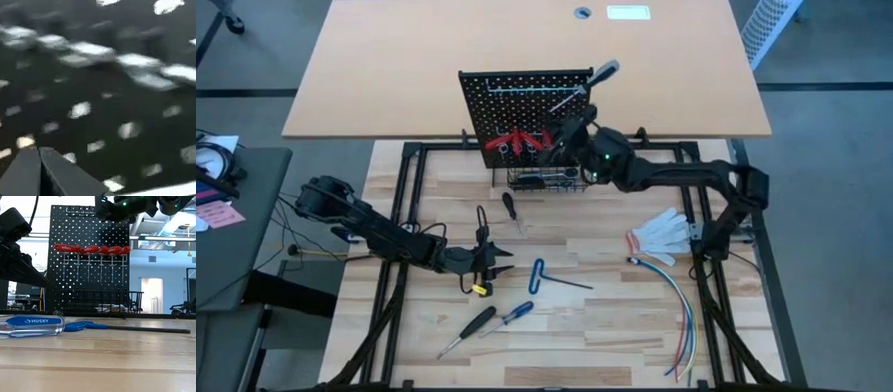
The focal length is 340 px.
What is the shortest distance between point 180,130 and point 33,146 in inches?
2.84

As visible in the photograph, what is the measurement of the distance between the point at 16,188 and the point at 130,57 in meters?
0.088

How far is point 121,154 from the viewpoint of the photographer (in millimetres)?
150

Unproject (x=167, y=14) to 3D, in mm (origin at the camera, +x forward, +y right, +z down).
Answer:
(140, 25, -32)

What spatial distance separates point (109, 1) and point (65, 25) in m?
0.023

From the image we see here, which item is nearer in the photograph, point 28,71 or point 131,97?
point 131,97

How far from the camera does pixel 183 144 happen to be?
13.8cm

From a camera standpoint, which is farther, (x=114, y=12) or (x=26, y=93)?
(x=26, y=93)

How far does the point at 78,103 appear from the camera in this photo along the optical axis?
15.9 centimetres

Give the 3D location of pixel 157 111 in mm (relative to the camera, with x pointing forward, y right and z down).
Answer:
(143, 22, 5)

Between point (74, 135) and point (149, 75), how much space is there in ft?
0.143

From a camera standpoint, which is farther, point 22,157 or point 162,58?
point 162,58

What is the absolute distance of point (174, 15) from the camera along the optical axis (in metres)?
0.139

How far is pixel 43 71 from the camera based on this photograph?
168 mm

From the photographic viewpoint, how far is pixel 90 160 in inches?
6.18

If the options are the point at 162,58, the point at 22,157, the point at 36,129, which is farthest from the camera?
the point at 36,129

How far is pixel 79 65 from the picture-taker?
0.520 ft

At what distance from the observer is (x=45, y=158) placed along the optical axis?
0.303 ft

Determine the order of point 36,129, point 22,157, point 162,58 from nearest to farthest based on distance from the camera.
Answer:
point 22,157
point 162,58
point 36,129

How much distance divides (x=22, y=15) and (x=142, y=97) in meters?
0.075

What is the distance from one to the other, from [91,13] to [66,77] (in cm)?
3.1

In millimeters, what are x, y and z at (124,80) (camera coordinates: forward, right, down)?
(148, 10, -7)

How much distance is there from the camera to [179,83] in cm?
13.8
